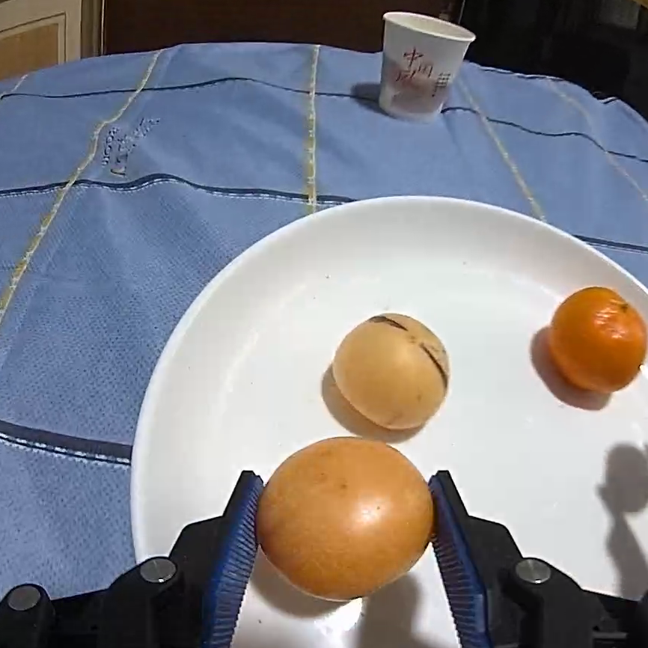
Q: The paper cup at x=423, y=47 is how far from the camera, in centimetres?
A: Approximately 27.6 centimetres
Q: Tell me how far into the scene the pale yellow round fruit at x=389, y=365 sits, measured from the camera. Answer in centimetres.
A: Approximately 14.7 centimetres
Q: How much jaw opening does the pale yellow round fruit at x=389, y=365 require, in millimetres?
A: Approximately 39 millimetres
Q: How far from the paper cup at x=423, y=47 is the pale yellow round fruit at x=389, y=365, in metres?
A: Approximately 0.273 metres
